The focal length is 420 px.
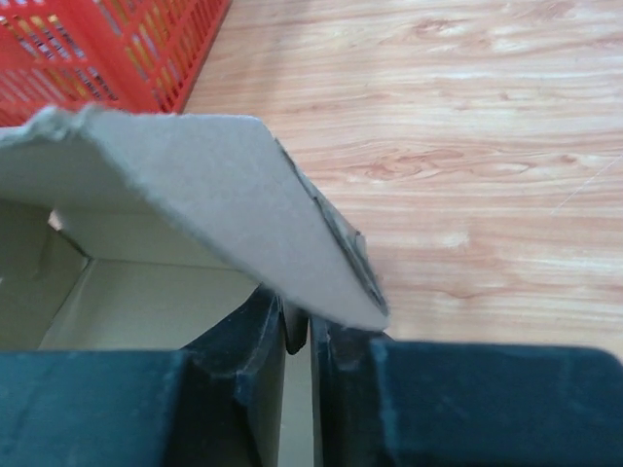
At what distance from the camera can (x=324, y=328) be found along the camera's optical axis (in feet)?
0.31

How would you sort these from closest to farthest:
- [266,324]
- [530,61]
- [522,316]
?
1. [266,324]
2. [522,316]
3. [530,61]

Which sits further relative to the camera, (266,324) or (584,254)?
(584,254)

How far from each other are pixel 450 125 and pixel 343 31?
184 mm

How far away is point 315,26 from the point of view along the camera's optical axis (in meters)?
0.48

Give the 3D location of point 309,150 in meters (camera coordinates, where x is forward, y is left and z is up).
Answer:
(0.391, 0.002, 0.078)

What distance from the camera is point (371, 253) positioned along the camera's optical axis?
1.073 feet

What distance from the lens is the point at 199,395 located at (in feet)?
0.14

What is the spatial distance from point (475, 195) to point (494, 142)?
0.06 m

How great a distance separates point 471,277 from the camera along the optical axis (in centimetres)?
30.3

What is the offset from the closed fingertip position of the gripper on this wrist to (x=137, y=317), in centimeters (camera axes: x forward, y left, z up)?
(17.8, 12.7, -5.0)

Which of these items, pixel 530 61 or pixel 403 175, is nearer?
pixel 403 175

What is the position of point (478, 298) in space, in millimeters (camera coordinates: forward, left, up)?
(296, -117, -45)

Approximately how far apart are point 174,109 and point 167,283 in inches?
7.73

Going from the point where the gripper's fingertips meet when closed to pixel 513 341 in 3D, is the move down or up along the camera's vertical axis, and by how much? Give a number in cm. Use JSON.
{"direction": "down", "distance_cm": 5.4}

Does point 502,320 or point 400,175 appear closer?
point 502,320

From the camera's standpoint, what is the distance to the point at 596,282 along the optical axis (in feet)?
0.94

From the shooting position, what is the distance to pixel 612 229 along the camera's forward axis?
0.994ft

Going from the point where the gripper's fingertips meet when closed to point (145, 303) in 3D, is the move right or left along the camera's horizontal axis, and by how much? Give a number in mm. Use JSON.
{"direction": "left", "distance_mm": 123}

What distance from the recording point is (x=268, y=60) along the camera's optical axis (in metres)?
0.47

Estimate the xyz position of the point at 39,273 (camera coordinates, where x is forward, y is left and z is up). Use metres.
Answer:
(0.313, 0.210, -0.031)

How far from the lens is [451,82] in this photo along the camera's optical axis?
40.2 centimetres

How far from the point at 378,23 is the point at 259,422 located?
18.96 inches

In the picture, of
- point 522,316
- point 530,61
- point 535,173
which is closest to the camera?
point 522,316

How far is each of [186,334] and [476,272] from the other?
22.0 centimetres

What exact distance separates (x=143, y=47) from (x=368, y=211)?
0.24 metres

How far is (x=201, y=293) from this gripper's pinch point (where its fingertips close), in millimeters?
197
